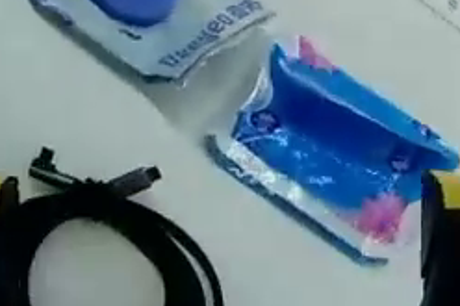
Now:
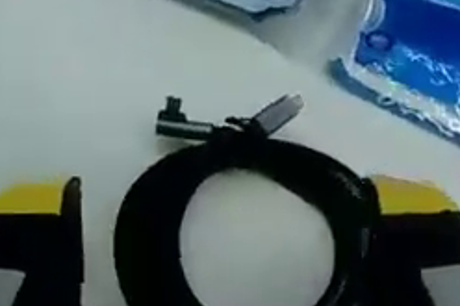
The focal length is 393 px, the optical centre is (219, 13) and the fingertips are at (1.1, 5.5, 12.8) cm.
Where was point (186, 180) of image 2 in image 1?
[43, 222]
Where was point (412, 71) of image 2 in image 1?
[291, 157]
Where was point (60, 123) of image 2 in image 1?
out of view
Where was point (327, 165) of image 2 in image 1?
[173, 234]
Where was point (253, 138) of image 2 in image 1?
[109, 195]
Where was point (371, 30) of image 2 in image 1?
[258, 110]
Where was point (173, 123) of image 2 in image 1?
[44, 171]
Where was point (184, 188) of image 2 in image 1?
[41, 229]
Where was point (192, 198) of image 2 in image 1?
[45, 239]
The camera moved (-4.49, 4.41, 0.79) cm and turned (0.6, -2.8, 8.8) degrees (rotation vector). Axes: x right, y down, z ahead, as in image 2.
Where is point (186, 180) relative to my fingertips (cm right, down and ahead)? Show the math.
Match in image 1: (43, 222)
Lens distortion: too large to triangulate
Depth: about 14.5 cm
Right of the camera: about -1.3 cm
Down from the camera: about 6.6 cm
From the fingertips = (right, down, depth) - fingertips = (-1.3, 6.6, 14.5) - (1.1, 5.5, 12.8) = (-2.4, 1.1, 1.7) cm
Is that point where the fingertips would close? no
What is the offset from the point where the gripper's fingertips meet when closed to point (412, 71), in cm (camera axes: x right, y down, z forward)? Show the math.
Match in image 1: (291, 157)
Lens distortion: too large to triangulate
Depth: about 19.7 cm
Right of the camera: about 10.7 cm
Down from the camera: about 3.2 cm
From the fingertips = (right, down, depth) - fingertips = (10.7, 3.2, 19.7) - (1.1, 5.5, 12.8) = (9.6, -2.3, 6.9) cm
Is that point where the fingertips would close? no
